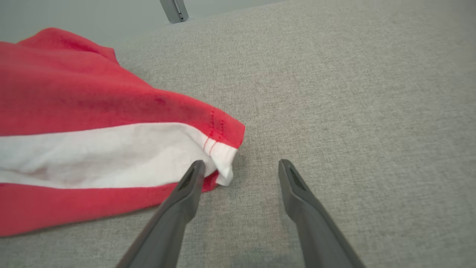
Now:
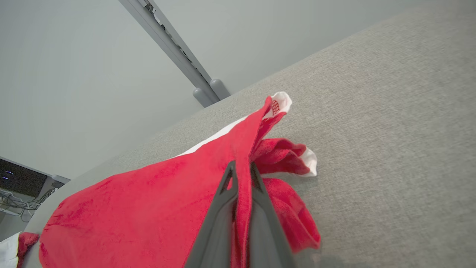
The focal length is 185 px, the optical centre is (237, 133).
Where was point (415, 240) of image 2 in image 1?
[355, 97]
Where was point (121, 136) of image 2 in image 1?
hidden
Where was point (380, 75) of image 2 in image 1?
[350, 8]
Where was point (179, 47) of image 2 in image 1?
out of view
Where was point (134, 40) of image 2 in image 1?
out of view
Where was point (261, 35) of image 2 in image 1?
out of view
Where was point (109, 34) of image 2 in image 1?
out of view
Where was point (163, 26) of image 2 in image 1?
out of view
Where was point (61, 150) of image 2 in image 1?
out of view
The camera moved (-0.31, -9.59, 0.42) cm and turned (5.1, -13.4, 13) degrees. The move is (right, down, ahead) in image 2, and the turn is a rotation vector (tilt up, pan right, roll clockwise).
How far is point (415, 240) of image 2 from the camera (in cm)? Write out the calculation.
Match in image 1: (355, 97)
Lens distortion: too large to triangulate
Estimated depth ≈ 10.0 cm
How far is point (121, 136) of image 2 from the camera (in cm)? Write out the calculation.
Match in image 1: hidden, so can't triangulate
Estimated depth ≈ 76.1 cm
